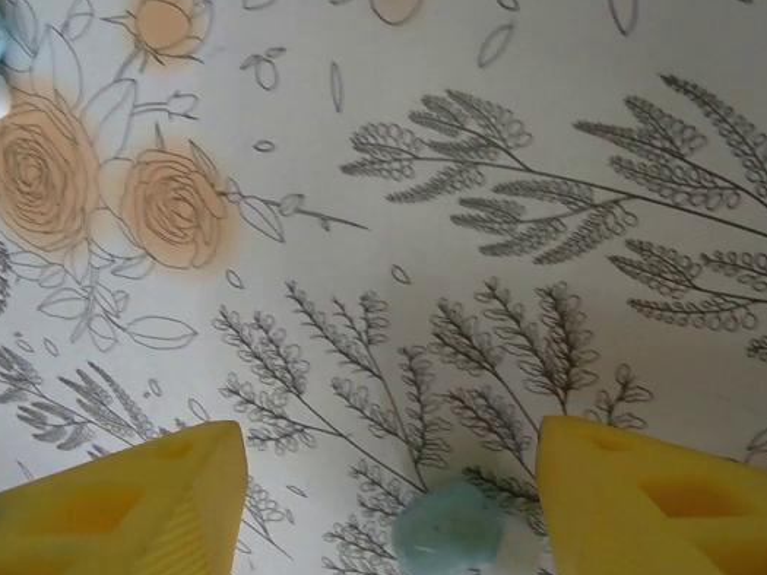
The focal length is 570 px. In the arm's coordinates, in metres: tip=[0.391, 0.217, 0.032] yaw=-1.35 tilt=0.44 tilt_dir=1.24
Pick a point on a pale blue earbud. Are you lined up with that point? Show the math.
Pale blue earbud: pixel (447, 536)
Going straight down, the gripper lands at: (426, 392)
Offset right in the image ≈ 0.008 m
Offset up in the image ≈ -0.021 m
Image right, in the arm's axes = (cos(yaw), sin(yaw)) = (cos(-1.35), sin(-1.35)) = (0.219, -0.976)
Image up, in the arm's axes = (-sin(yaw), cos(yaw)) = (0.976, 0.219)
Move = offset right · image right + offset up · image up = 0.008 · (0.219, -0.976) + (-0.021) · (0.976, 0.219) = (-0.019, -0.012) m
Target = tip + move = (0.391, 0.217) + (-0.019, -0.012) = (0.372, 0.205) m
Length of the move = √((-0.019)² + (-0.012)²) = 0.022 m
Lined up (within 0.02 m)? 0.022 ≥ 0.02, so no
